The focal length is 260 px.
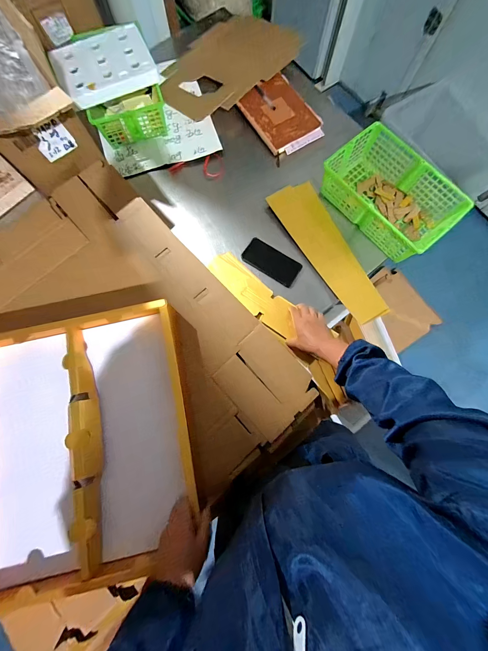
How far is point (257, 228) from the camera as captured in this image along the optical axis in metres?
0.750

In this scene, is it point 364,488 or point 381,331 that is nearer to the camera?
point 364,488

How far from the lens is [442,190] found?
66.3 centimetres

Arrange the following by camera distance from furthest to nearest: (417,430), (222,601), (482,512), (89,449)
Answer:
(89,449)
(417,430)
(222,601)
(482,512)

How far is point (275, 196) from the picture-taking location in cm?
75.3

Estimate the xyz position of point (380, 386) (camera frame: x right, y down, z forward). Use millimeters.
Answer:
(216, 97, 402)

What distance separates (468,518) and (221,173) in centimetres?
86.2

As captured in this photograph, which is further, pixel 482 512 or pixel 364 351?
pixel 364 351

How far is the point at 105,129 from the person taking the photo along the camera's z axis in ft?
2.328

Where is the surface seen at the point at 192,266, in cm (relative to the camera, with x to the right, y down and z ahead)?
(-12.5, -14.1, 61.4)

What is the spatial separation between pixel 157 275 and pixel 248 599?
22.33 inches

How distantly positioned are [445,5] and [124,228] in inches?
67.88

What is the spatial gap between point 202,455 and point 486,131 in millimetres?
1948

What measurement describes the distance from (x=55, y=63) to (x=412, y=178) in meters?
1.002

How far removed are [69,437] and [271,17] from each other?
245.5cm

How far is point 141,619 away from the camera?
0.331m

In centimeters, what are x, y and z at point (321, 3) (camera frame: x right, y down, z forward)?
(41.7, -173.3, 137.4)

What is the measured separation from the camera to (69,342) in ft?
1.608

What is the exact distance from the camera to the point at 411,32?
1.261 meters

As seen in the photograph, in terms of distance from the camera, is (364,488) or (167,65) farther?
(167,65)

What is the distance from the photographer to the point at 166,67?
2.722 feet

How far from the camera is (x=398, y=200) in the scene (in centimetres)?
72.4

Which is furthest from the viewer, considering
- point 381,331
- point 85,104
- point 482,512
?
point 381,331
